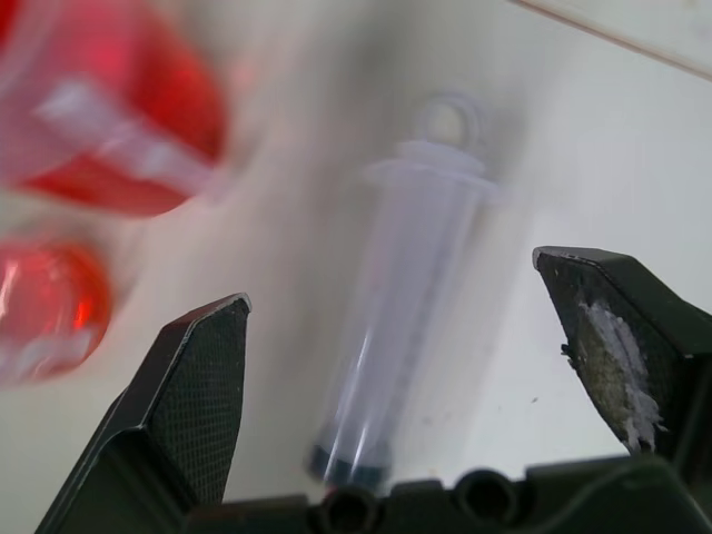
Which of the syringe at (401, 313) and the spot at (678, 325) is the camera farther from?
the syringe at (401, 313)
Could you estimate how far the spot at (395, 67) is from the camera?
Somewhere near 0.183 m.
Along the viewing direction, how far away is the spot at (156, 349)?
Estimated at 0.073 m.
What is the distance between the camera and the spot at (433, 265)?
Its depth is about 0.168 m.
Find which of the spot at (643, 315) and the spot at (332, 240) lies farther from the camera.
The farther one is the spot at (332, 240).
Estimate the distance from the camera to the spot at (644, 450).
0.066 m.
how far the spot at (644, 450) from the syringe at (401, 313)
About 0.105 m, straight-line.
